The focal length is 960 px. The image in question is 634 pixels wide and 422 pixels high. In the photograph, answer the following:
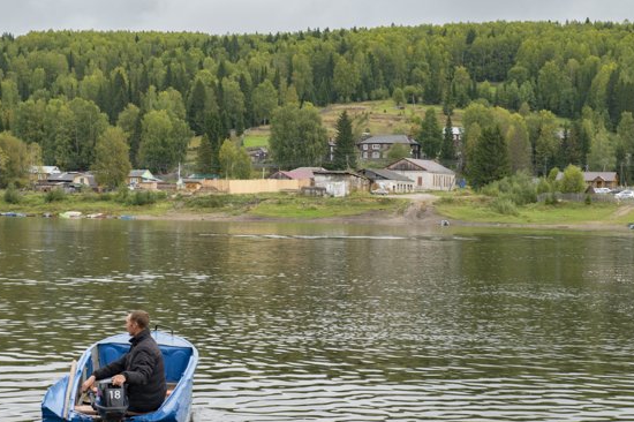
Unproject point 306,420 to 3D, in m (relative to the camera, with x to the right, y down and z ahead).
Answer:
(-0.29, 5.55, 25.45)

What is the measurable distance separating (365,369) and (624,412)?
9.37m

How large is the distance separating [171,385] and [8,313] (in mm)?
22103

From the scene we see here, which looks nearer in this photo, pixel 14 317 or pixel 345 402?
pixel 345 402

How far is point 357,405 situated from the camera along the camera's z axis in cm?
2713

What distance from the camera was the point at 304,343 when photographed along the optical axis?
126 ft

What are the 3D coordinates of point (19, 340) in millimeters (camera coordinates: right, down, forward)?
(-11624, 5068, 37859)

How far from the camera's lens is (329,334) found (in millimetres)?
40541

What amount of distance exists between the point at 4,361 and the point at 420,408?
15.2 m

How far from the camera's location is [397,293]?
56899 mm

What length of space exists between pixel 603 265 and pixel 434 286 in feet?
73.9

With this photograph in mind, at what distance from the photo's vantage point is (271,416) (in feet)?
84.7

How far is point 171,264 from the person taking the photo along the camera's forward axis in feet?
246

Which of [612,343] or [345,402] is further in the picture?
[612,343]

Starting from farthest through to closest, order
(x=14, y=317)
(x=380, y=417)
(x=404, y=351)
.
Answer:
(x=14, y=317)
(x=404, y=351)
(x=380, y=417)

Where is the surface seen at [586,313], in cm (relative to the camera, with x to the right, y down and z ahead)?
(1366, 518, 4839)

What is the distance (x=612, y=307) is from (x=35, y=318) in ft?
96.3

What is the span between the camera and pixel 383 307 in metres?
50.3

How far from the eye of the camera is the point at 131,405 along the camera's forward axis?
22.5 meters

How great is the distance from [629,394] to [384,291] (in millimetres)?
29993

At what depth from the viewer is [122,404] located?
71.3 feet

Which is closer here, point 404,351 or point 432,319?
point 404,351

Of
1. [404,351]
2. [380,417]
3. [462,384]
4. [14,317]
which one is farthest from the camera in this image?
[14,317]
